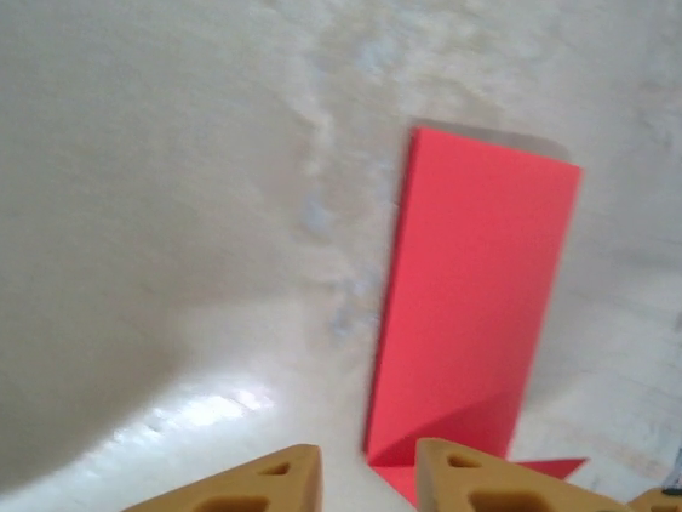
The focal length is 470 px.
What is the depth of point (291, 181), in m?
0.107
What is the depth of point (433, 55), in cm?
12.6
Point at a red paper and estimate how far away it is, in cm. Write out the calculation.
Pixel: (485, 212)
Opposite edges: (411, 500), (499, 145)
Apparent size = sqrt((499 - 411)^2 + (500 - 145)^2) = 366 px
True size ≈ 12.7 cm
Distance = focal length * true size / apparent size = 470 * 12.7 / 366 = 16.3 cm
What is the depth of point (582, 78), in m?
0.183
